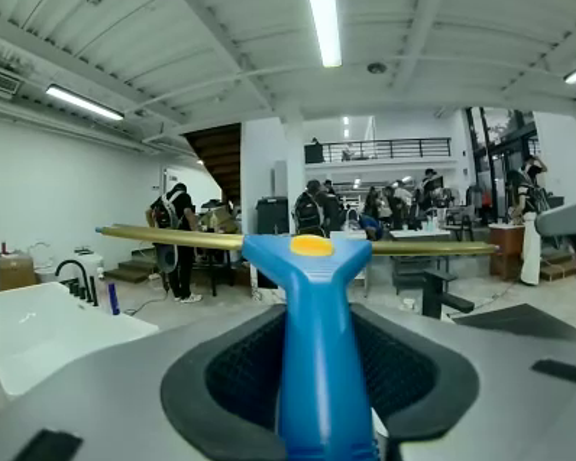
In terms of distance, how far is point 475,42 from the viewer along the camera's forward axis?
129.8cm

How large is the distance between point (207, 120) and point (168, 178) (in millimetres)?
2214

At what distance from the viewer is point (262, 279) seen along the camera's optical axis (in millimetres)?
2737

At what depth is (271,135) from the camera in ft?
13.624

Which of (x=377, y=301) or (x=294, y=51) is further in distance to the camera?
(x=377, y=301)

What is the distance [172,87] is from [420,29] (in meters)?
3.011

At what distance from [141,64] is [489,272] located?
17.696ft

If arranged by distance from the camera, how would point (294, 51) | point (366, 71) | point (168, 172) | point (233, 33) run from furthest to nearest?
point (168, 172)
point (366, 71)
point (294, 51)
point (233, 33)

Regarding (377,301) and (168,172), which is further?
(168,172)

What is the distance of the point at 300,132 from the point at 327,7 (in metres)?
1.865

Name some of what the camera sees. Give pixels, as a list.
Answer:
- blue squeegee handle (316, 360)

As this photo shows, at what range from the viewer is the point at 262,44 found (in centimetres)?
177.9

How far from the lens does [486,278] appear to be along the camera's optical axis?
2340 mm

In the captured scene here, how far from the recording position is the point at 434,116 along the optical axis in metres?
5.487

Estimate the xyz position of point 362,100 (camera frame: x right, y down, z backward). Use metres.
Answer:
(1.028, -1.843, -2.631)

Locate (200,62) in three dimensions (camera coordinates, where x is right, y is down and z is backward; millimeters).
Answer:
(-1062, -1872, -2013)

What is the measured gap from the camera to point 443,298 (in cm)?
47.8

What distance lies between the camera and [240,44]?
176.2 centimetres
